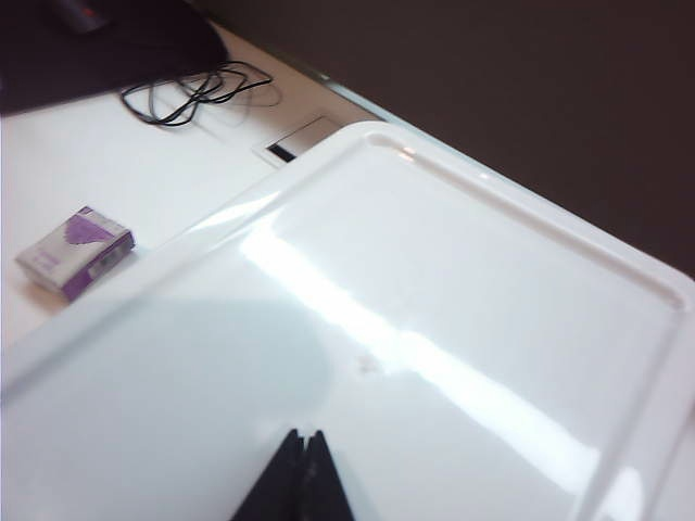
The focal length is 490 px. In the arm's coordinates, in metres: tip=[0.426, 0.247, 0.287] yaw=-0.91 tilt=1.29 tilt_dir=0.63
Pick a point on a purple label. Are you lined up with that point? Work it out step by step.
Purple label: at (80, 230)
Spot straight below the gripper: below the picture
Error right in the picture ≈ -0.204 m
Error up in the picture ≈ 0.256 m
Picture right, in the arm's axes = (cos(yaw), sin(yaw)) = (cos(-0.91), sin(-0.91)) = (0.614, -0.790)
Picture up, in the arm's axes = (-sin(yaw), cos(yaw)) = (0.790, 0.614)
Move = error right × picture right + error up × picture up = -0.204 × (0.614, -0.790) + 0.256 × (0.790, 0.614) = (0.077, 0.318) m
New position = tip + move = (0.426, 0.247) + (0.077, 0.318) = (0.503, 0.565) m
Distance to move = √(0.077² + 0.318²) = 0.327 m
Lined up (within 0.02 m)? 0.327 ≥ 0.02, so no
